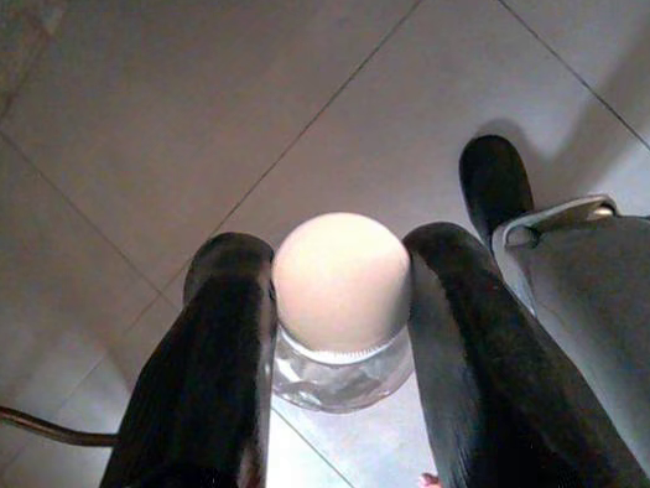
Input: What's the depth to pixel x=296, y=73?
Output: 0.613 m.
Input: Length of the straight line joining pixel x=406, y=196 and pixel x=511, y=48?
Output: roughly 0.202 m
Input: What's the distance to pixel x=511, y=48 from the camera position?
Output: About 0.563 m from the camera.
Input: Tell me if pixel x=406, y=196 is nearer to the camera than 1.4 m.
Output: yes
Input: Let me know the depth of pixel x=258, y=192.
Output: 0.667 m or so.
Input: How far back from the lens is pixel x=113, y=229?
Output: I'd say 0.744 m.
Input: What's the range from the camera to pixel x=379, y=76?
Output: The depth is 0.596 m.
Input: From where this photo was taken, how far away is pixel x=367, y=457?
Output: Roughly 0.743 m from the viewpoint.
